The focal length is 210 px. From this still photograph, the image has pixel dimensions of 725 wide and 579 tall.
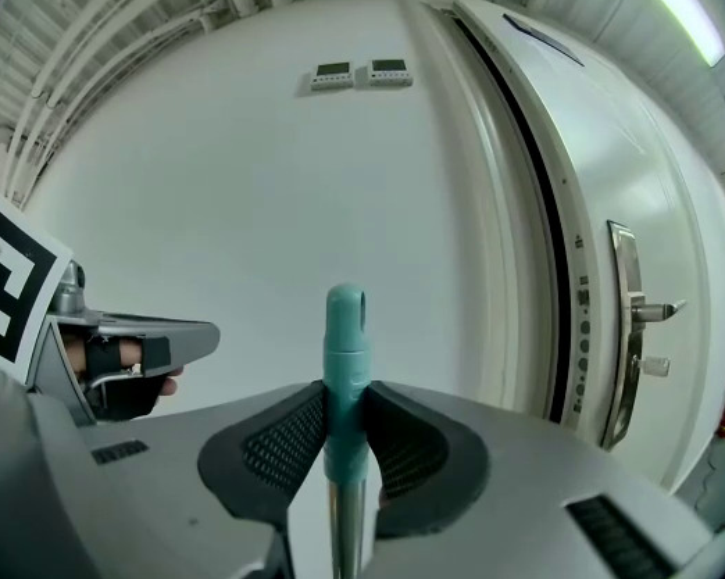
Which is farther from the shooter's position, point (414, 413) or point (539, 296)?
point (539, 296)

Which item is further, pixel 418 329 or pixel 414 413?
pixel 418 329

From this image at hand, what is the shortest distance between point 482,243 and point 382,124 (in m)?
0.253

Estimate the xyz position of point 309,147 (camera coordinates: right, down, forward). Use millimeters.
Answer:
(-85, -233, 295)

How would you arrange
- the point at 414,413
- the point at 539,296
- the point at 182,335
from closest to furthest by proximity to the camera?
the point at 414,413 → the point at 182,335 → the point at 539,296

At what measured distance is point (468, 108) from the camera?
270 mm

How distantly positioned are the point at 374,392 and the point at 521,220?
31.1 cm

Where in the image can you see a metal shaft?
(345,529)

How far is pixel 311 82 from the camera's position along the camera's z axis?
0.296 meters

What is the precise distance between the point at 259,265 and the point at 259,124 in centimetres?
28.8

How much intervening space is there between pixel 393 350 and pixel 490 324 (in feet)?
0.445

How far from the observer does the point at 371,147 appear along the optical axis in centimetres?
29.2

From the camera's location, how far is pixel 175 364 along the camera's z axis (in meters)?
0.108

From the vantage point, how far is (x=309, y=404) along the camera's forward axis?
85mm

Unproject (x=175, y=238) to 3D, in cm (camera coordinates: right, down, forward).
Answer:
(-33.6, -8.9, 29.0)

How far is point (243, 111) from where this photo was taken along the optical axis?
312mm

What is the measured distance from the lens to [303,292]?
0.897 ft

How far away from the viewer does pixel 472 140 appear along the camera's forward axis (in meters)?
0.275
